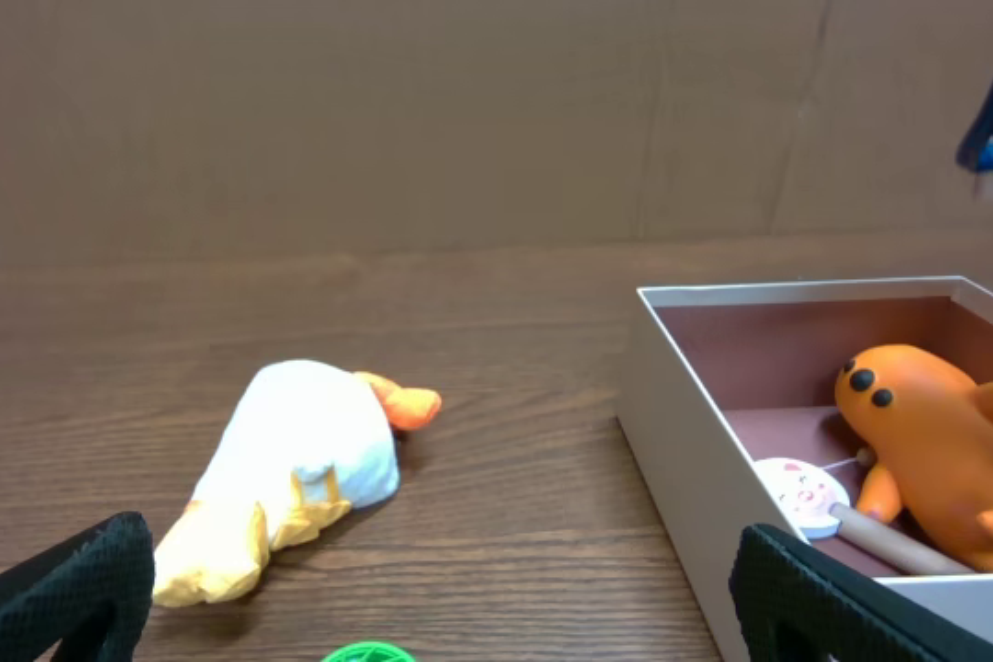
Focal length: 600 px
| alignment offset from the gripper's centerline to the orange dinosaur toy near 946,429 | right: 23.9cm and down: 9.3cm |
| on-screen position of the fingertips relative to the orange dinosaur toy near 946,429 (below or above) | below |
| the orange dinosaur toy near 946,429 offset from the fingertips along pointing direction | 16.3cm |
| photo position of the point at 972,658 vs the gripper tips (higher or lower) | lower |
